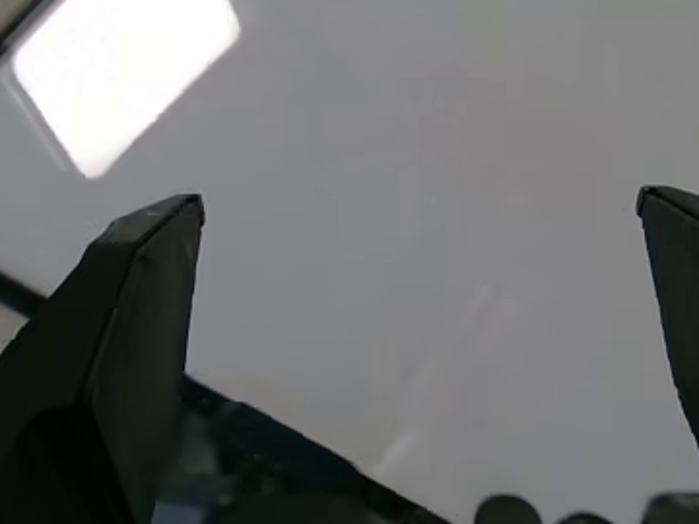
Operator: What's the camera depth reading for the spot at pixel (x=92, y=344) in millimeters? A rough figure will do. Number only.
Robot: 85
Operator: How far into the scene is the spot at pixel (x=105, y=418), counting from the camera in millimeters? A rough figure will do. Number only.
Robot: 84
Operator: Need depth of the spot at pixel (x=148, y=379) from the camera. Give it in millimeters. A rough figure will do. Number only.
Robot: 98
Operator: How far is the spot at pixel (x=105, y=418) located from the spot at pixel (x=98, y=488) in millimeters? A rough figure will do. Number only.
Robot: 9
Operator: Report the depth value at the spot at pixel (x=103, y=445). Give it in millimeters. A rough figure will do. Number only.
Robot: 83
Operator: Please tell me the depth of the spot at pixel (x=146, y=261) as seen from the camera. Give it in millimeters. A rough figure will do. Number only.
Robot: 99
